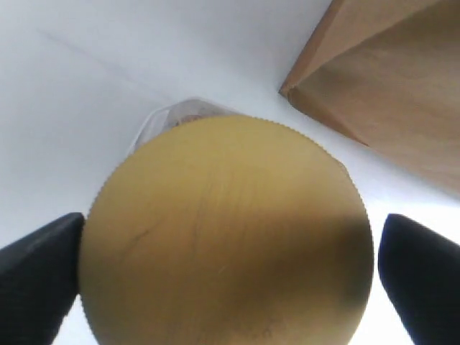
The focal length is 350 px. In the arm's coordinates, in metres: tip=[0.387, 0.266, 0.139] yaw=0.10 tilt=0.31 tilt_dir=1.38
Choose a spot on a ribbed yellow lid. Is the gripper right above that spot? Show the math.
Ribbed yellow lid: pixel (226, 238)
Spot straight below the gripper: (233, 257)
Error right in the picture: about -0.003 m
Error up in the picture: about 0.008 m
Picture right, in the arm's axes = (cos(yaw), sin(yaw)) = (cos(0.10), sin(0.10)) = (0.995, 0.100)
Picture up, in the arm's axes = (-sin(yaw), cos(yaw)) = (-0.100, 0.995)
Move = error right * picture right + error up * picture up = -0.003 * (0.995, 0.100) + 0.008 * (-0.100, 0.995) = (-0.004, 0.008) m
New position = tip + move = (0.387, 0.266) + (-0.004, 0.008) = (0.383, 0.274) m
Distance to move = sqrt((-0.004)^2 + 0.008^2) = 0.009 m
Lined up (within 0.02 m)? 0.009 < 0.02, so yes
